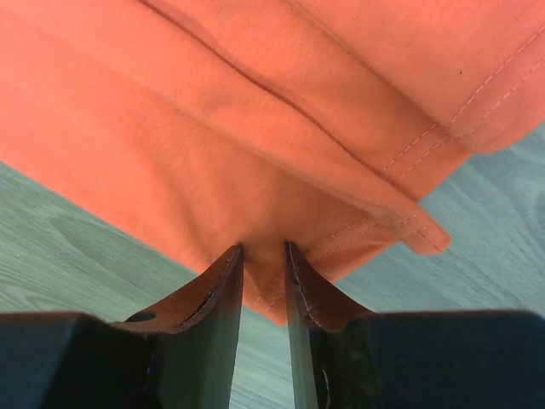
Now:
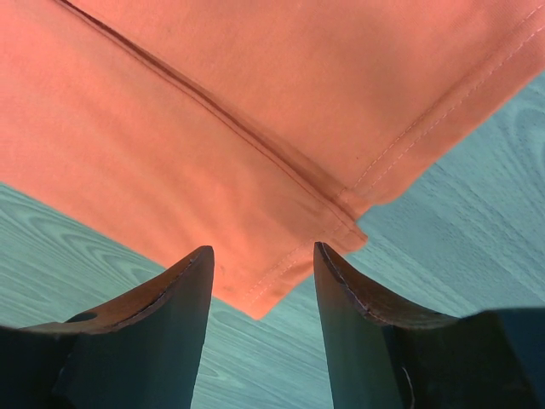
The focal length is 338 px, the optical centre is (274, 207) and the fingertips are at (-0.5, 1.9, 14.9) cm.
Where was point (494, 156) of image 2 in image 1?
[509, 238]
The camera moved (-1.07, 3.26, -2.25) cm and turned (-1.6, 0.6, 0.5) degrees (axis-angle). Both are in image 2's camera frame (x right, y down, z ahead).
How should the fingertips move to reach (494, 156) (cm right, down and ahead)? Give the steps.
In image 1: (509, 238)
Lens distortion: small
Corrected for the turn = (509, 238) rotated by (1.6, -0.6, -0.5) degrees = (504, 226)
Disparity in y = 226 − 156 = 70 px
Pixels from centre = 226 − 207 = 19 px
Depth = (focal length × move down − pixels from centre × move ahead) ÷ disparity = (338 × 3.26 − 19 × (-2.25)) ÷ 70 = (1101.88 − (-42.75)) ÷ 70 = 1144.63 ÷ 70 = 16.4 cm
Right of the camera ≈ 10.9 cm
Down from the camera ≈ -2.5 cm
Offset = (right, down, depth) − fingertips = (10.9, -2.5, 16.4) − (-0.5, 1.9, 14.9) = (11.4, -4.4, 1.5) cm
Between the fingers? no
